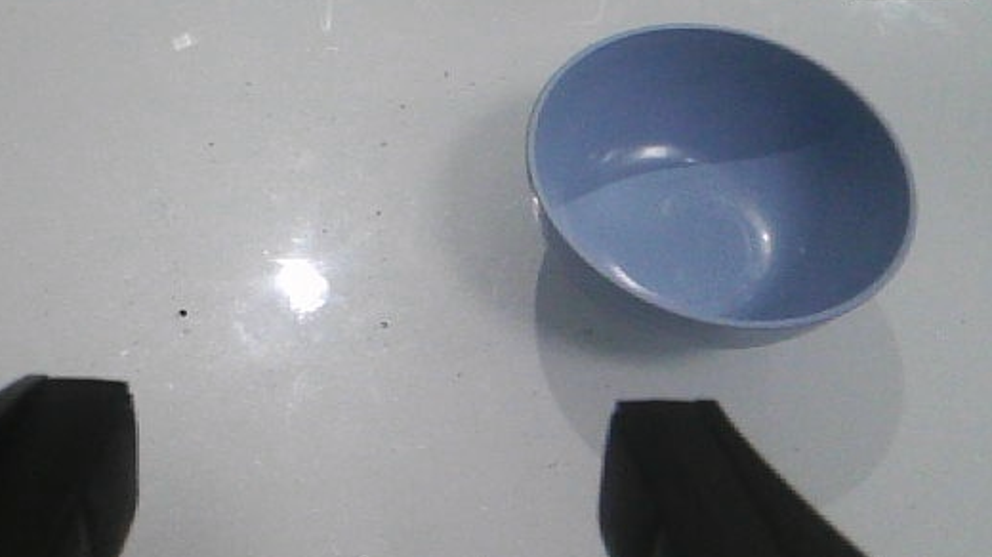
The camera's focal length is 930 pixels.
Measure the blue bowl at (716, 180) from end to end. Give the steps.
True size ≈ 13.2 cm
Edge pixels: (544, 88), (887, 275)
Size in pixels = √((887 - 544)² + (275 - 88)²) = 391 px
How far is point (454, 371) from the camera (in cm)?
35.0
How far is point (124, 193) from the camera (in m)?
0.394
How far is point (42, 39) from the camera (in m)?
0.443
